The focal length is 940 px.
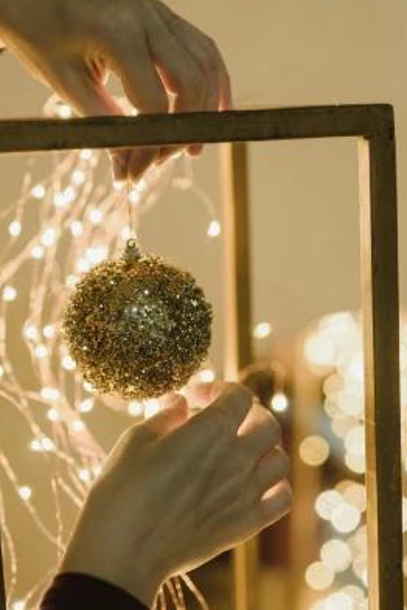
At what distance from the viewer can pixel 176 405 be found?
0.62 m

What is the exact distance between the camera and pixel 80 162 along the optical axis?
3.79 ft

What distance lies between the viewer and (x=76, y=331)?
618 millimetres

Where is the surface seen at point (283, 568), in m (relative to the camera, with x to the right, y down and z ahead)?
(0.11, 0.36, 1.27)

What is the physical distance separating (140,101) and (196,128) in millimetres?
82

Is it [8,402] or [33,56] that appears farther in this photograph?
[8,402]

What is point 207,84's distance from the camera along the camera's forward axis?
680mm

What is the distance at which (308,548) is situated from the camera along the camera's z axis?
1268mm

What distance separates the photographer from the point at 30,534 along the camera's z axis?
1.33 metres

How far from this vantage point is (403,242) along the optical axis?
1.27m

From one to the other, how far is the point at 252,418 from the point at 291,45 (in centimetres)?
72

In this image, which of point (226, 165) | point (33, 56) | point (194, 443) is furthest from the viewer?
point (226, 165)

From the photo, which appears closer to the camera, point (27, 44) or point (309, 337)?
point (27, 44)

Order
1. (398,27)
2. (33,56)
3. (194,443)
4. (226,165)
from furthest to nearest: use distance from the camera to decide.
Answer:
1. (398,27)
2. (226,165)
3. (33,56)
4. (194,443)

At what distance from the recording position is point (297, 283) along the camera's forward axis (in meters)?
1.30

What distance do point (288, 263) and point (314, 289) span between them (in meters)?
0.05

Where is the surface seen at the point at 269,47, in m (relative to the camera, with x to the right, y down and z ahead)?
(0.08, -0.33, 1.24)

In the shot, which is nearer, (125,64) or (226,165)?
(125,64)

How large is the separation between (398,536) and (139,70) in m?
0.36

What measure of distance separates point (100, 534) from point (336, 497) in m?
0.78

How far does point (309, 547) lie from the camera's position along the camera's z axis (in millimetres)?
1269

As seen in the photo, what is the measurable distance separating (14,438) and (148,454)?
0.80 metres

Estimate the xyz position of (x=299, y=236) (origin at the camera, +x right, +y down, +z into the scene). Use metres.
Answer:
(0.13, -0.09, 1.29)
